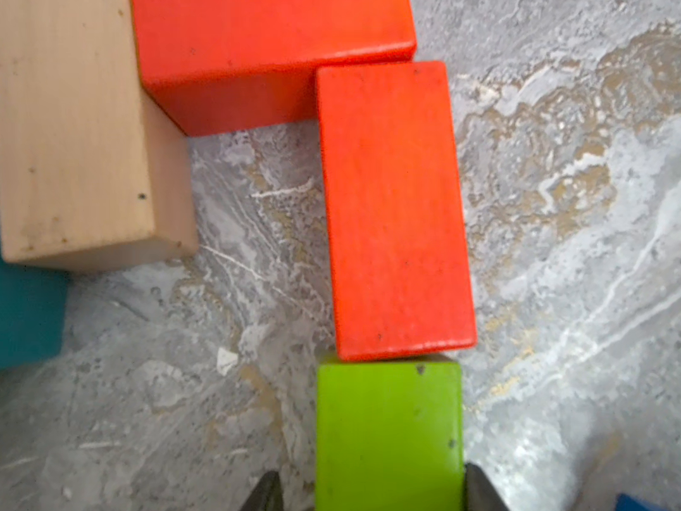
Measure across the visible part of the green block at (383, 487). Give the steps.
True size ≈ 2.9 cm
Endpoints: (316, 487), (462, 487)
Size in the image = 462 - 316 = 146 px
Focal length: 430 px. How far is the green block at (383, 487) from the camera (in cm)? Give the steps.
Distance from the camera = focal length * true size / size in the image = 430 * 2.9 / 146 = 8.5 cm
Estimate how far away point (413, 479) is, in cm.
8.4
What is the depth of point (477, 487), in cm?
8.3
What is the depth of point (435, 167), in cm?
9.1
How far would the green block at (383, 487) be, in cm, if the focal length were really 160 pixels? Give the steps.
Distance from the camera = focal length * true size / size in the image = 160 * 2.9 / 146 = 3.2 cm
